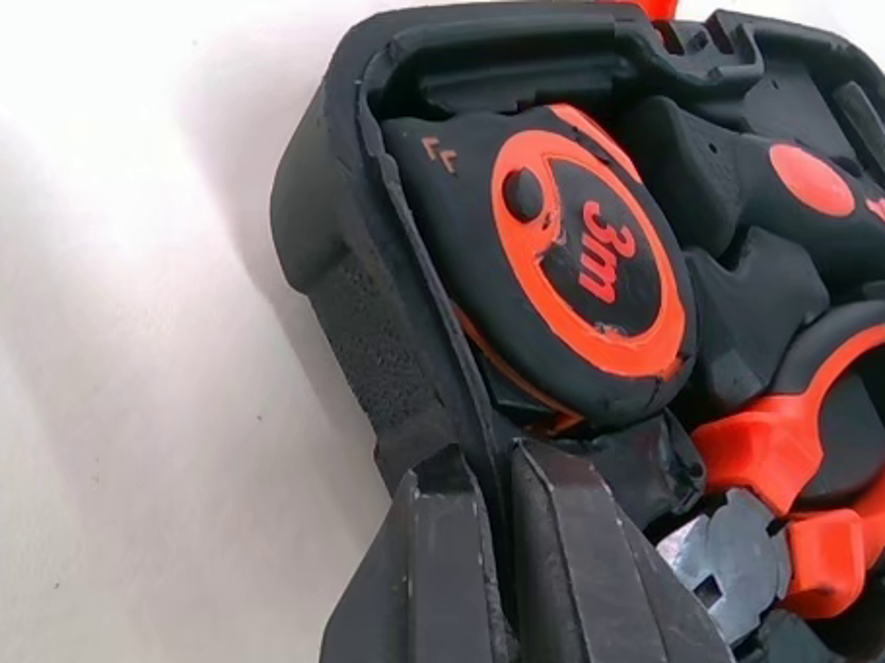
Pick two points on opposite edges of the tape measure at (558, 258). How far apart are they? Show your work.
True span ≈ 5.1 cm
Edges: (495, 116), (631, 423)
Apparent span = √((631 - 495)² + (423 - 116)²) = 336 px
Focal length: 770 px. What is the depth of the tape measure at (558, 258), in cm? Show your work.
Distance from the camera = focal length · true span / apparent span = 770 · 5.1 / 336 = 11.7 cm
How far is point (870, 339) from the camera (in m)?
0.162
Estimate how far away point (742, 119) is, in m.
0.170
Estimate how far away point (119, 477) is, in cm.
10.9
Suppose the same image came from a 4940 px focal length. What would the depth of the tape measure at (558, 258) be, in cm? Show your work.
Distance from the camera = focal length · true span / apparent span = 4940 · 5.1 / 336 = 75.0 cm
